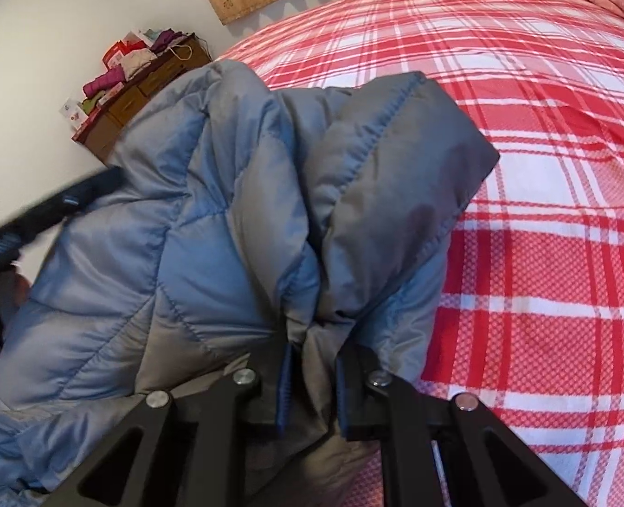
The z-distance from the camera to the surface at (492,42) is 20.8 centimeters.
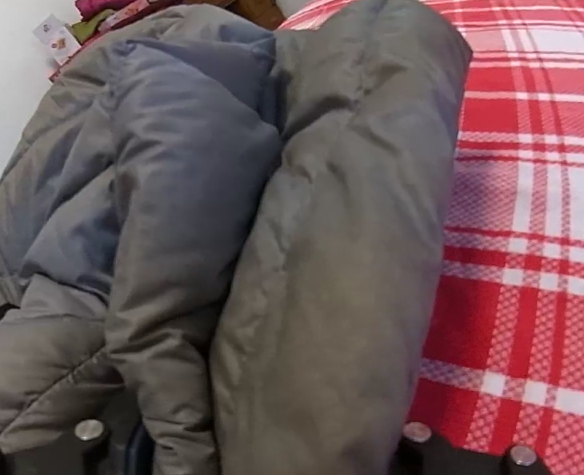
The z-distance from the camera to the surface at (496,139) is 14.3 centimeters.
